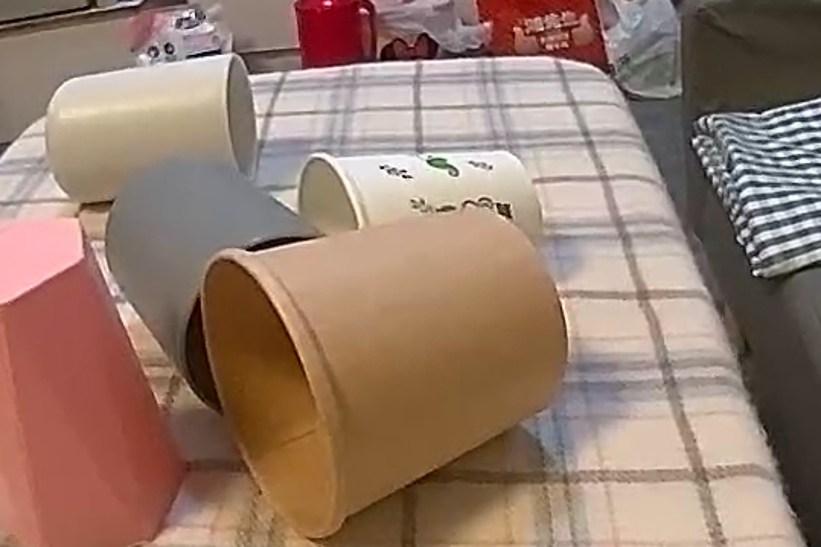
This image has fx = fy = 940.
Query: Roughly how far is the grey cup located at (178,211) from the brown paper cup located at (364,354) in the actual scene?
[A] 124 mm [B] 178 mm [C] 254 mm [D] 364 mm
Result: [A]
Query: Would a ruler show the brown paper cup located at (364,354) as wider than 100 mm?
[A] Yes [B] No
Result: [B]
